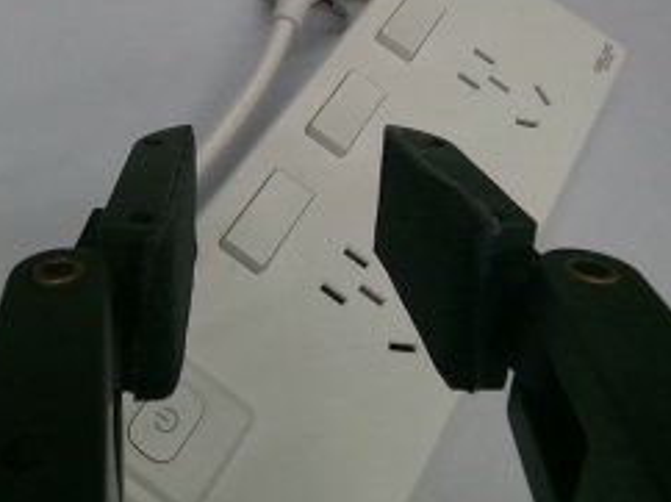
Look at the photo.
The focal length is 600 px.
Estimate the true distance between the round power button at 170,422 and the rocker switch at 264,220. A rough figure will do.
~0.06 m

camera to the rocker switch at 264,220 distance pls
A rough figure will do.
~0.17 m

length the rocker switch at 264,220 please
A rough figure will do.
~0.03 m

